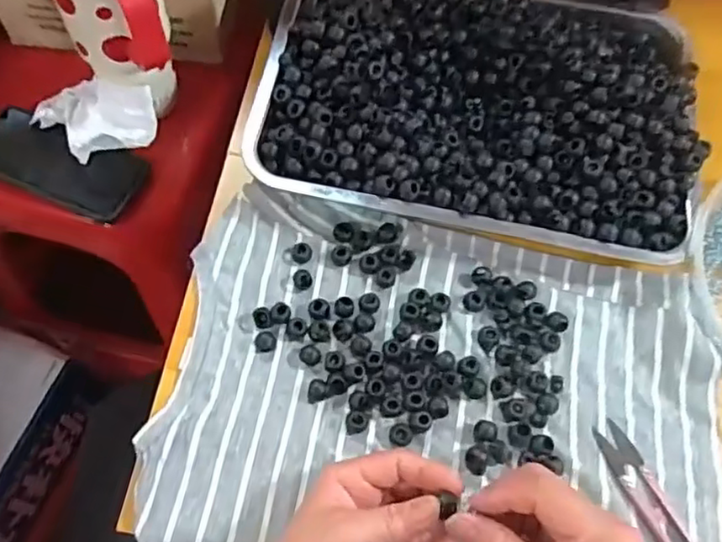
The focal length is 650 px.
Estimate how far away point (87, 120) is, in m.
0.583
